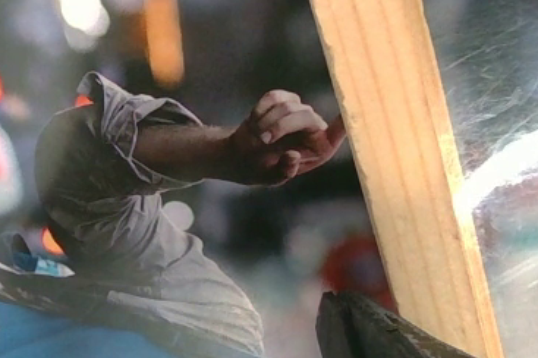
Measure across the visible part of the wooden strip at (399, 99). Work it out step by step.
True span ≈ 2.0 cm
Edges: (345, 115), (441, 87)
Apparent span = √((441 − 345)² + (115 − 87)²) = 100 px
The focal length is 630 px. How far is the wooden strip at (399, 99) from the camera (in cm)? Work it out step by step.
Distance = focal length × true span / apparent span = 630 × 2.0 / 100 = 12.6 cm
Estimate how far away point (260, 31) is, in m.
0.133
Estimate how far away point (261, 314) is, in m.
0.156
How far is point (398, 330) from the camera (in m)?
0.114
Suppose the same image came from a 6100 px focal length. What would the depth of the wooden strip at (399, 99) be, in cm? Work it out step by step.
Distance = focal length × true span / apparent span = 6100 × 2.0 / 100 = 122.0 cm
